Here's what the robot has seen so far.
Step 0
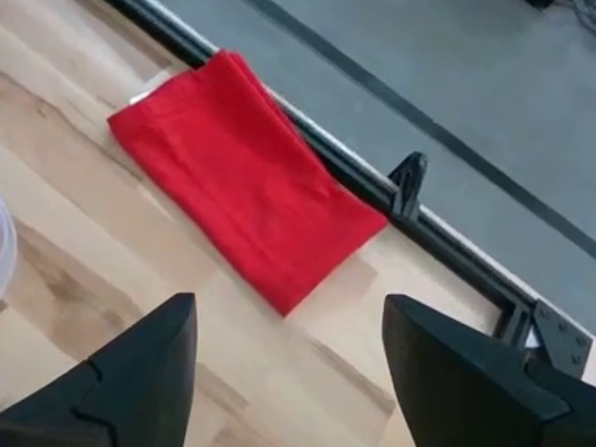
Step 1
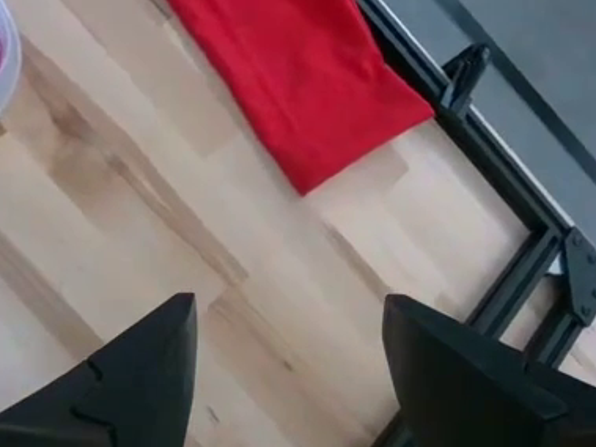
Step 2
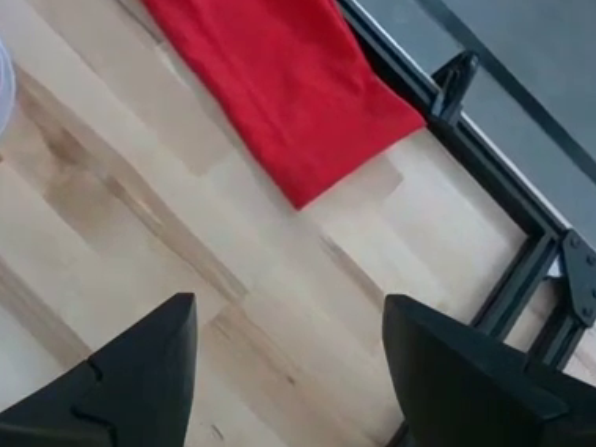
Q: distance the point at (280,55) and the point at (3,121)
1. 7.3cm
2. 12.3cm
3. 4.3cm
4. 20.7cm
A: 4
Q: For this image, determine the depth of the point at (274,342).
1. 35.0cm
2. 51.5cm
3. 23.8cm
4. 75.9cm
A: 1
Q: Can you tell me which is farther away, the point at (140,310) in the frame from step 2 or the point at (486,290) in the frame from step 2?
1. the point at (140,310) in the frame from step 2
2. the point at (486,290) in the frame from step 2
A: 2
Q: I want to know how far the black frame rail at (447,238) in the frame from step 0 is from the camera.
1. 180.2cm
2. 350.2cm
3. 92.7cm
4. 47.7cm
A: 4
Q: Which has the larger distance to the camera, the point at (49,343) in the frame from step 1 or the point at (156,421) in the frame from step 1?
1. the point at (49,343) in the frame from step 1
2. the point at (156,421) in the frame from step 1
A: 1
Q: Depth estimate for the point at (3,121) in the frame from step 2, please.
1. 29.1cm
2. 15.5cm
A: 1
